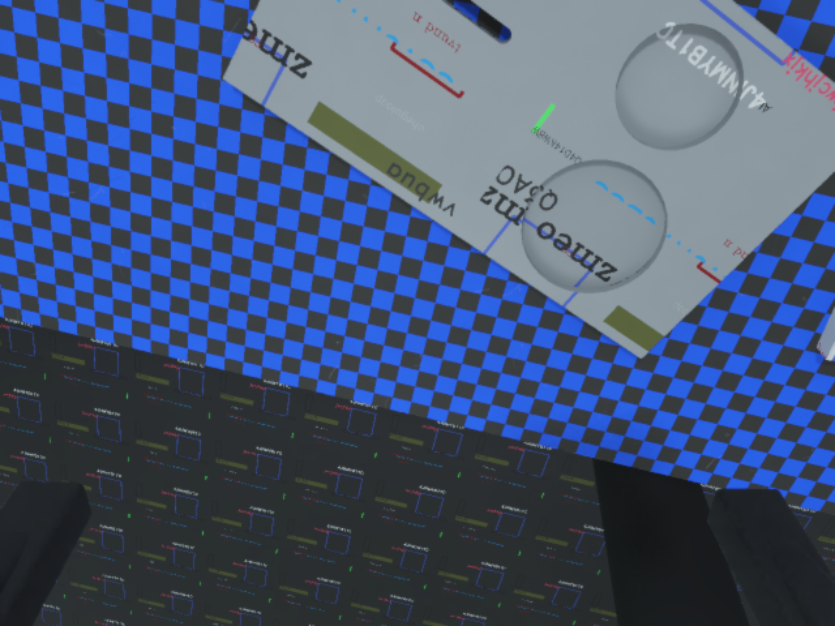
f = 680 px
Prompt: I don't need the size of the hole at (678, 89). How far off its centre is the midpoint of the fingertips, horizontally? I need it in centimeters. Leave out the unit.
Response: 8.3

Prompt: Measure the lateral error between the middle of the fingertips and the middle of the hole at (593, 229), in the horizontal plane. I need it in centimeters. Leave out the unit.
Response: 5.1

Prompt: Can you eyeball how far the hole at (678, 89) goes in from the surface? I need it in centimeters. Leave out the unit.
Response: 0.5

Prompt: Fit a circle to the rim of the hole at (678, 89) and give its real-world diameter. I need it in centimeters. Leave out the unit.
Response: 4.2

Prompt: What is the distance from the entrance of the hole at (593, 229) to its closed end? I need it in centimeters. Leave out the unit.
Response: 0.5

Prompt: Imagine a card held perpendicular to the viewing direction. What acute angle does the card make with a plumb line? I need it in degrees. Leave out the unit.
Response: 61

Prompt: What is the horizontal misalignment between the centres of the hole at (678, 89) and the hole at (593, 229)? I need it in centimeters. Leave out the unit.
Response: 5.6

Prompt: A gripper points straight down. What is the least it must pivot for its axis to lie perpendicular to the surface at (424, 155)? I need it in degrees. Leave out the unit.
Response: 0

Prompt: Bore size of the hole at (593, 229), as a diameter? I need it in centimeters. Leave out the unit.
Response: 5.4

